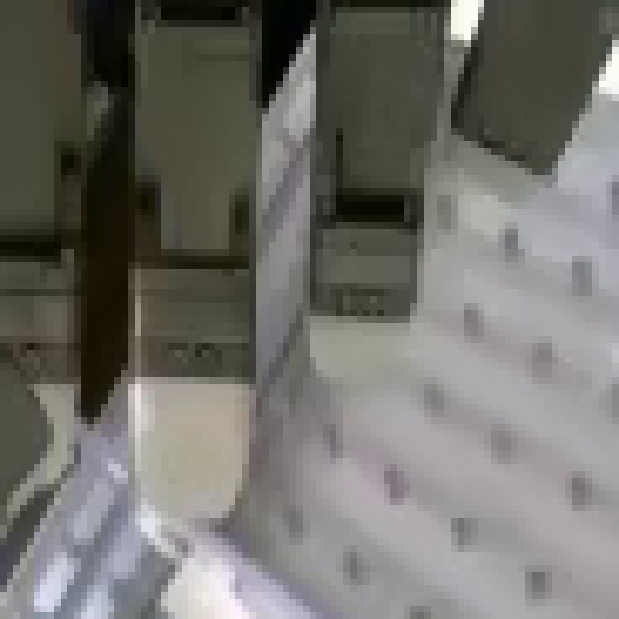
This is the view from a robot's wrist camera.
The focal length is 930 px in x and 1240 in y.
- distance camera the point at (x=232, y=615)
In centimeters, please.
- 35.6 centimeters.
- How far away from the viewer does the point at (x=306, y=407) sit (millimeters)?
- 380 millimeters.
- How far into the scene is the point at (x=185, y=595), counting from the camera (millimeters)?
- 365 millimeters.
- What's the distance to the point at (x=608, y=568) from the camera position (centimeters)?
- 32.6 centimeters.
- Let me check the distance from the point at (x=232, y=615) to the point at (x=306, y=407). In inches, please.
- 2.8 inches.
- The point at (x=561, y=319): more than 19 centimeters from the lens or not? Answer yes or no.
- Yes.
